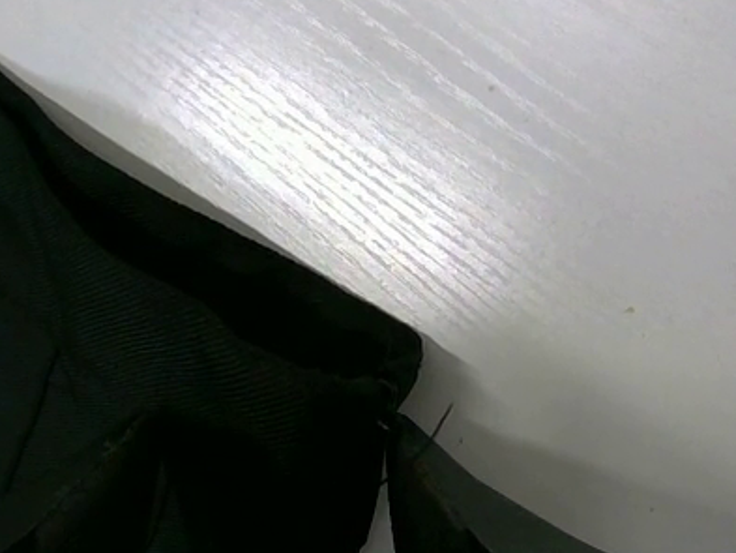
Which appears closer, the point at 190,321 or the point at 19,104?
the point at 190,321

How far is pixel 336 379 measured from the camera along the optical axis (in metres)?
0.140

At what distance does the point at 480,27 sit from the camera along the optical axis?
144 mm

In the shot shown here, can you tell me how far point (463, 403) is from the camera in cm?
14.7

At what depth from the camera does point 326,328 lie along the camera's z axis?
5.97 inches

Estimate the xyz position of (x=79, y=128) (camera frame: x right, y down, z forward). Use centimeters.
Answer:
(-7.0, -3.6, 17.5)

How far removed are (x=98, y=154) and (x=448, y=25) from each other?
0.086 metres

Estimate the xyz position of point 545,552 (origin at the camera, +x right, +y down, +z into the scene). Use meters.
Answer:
(0.019, 0.030, 0.080)

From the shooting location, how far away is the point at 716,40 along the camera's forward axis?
0.434 ft

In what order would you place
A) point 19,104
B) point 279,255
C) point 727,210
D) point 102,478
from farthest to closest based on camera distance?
point 19,104 > point 279,255 > point 727,210 > point 102,478

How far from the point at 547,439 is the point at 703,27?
0.077 meters

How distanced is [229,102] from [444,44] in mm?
48

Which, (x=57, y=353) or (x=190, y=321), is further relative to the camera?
(x=57, y=353)

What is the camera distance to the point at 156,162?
0.168 m

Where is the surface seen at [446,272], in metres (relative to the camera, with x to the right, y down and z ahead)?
(0.015, -0.001, 0.147)

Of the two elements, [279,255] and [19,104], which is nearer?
[279,255]

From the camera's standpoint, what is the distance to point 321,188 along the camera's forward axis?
15.5 centimetres

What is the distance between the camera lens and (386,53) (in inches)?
5.91

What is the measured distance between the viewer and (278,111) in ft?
0.518

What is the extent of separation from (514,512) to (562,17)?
0.091 meters

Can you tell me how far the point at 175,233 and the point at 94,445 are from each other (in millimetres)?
59

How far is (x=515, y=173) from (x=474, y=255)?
0.67 inches

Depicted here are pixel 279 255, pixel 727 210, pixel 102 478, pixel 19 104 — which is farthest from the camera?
pixel 19 104
